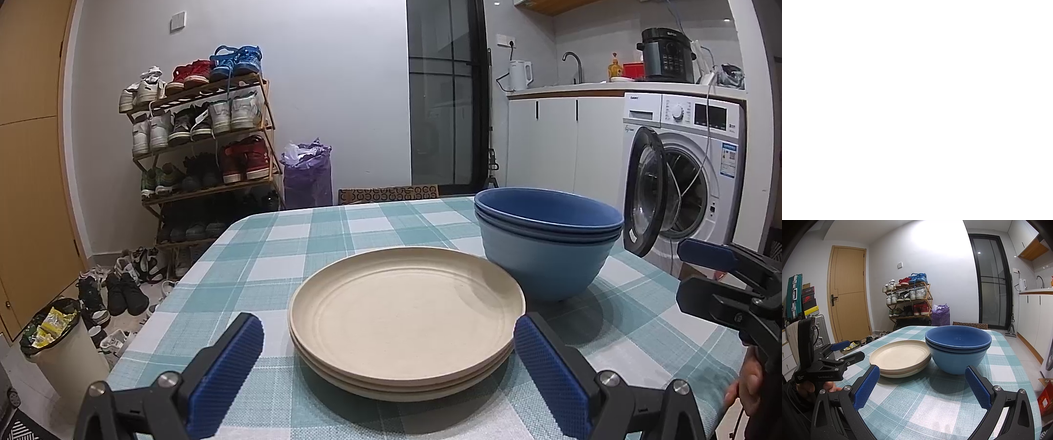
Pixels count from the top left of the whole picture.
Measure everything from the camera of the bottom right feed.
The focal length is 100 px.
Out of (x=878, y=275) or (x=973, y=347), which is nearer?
(x=973, y=347)

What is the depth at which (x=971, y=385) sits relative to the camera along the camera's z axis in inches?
3.39

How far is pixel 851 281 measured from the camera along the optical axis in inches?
59.75

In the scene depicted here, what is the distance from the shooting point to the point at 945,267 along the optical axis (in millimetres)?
1189

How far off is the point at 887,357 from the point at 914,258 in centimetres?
164.3

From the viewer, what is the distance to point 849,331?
5.602ft

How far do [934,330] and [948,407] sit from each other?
0.683 ft

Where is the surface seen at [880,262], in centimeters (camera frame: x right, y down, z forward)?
(-86.2, -153.7, 159.6)

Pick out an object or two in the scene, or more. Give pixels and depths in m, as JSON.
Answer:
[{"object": "plates", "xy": [898, 355], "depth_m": 0.335}]

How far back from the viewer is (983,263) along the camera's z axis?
1360mm

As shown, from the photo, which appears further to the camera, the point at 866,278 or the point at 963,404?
the point at 866,278

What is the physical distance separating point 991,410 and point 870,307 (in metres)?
2.504

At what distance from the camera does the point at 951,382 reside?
0.737 ft

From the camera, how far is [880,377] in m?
0.255

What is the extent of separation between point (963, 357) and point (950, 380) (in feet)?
0.283

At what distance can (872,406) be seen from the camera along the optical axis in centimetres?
16.1

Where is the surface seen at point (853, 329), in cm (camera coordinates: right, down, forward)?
(-140.9, -16.2, 179.2)

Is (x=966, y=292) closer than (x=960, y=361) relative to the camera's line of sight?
No
